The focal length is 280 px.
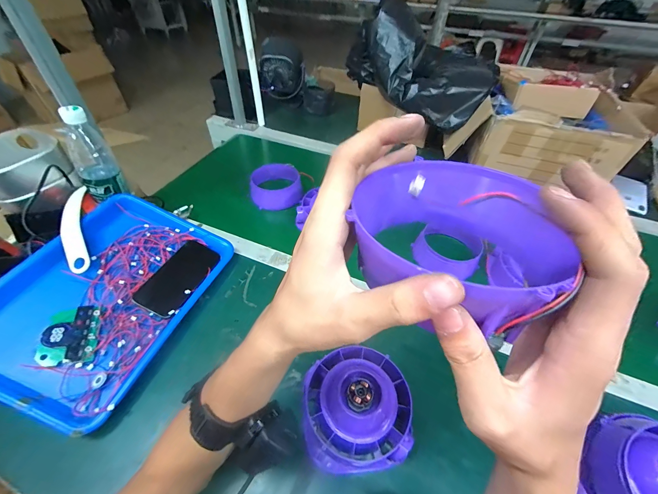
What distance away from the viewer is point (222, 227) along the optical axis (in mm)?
893

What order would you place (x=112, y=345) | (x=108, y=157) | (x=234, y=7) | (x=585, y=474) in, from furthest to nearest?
1. (x=234, y=7)
2. (x=108, y=157)
3. (x=112, y=345)
4. (x=585, y=474)

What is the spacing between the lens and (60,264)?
458 millimetres

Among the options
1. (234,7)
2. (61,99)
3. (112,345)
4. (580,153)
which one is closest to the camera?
(112,345)

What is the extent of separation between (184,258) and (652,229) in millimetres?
982

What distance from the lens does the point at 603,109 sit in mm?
685

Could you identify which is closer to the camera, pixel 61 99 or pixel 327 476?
pixel 327 476

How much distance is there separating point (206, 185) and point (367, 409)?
0.740 metres

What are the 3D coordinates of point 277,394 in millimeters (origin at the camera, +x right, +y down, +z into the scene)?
(-71, 202, 390)

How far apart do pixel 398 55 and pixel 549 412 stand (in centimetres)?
75.4

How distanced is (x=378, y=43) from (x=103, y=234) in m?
0.717

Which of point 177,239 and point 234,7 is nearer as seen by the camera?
point 177,239

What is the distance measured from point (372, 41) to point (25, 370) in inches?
34.91

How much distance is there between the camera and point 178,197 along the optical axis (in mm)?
778

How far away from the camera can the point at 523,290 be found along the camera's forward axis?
12.0cm

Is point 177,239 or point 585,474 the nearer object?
point 585,474

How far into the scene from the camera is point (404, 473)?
347 millimetres

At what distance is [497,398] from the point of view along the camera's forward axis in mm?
133

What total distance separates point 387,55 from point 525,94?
1.169 feet

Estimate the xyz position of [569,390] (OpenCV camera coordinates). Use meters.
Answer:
(0.110, 0.066, 0.129)

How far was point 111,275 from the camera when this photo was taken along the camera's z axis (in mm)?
470

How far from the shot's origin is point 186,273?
0.489 m

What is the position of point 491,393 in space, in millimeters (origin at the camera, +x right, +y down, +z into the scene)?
(76, 68, 132)
